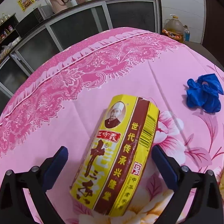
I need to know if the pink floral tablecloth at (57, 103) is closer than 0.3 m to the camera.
Yes
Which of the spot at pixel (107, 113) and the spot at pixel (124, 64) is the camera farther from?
spot at pixel (124, 64)
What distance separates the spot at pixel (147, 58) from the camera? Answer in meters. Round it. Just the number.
0.20
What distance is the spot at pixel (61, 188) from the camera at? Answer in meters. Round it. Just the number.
0.10
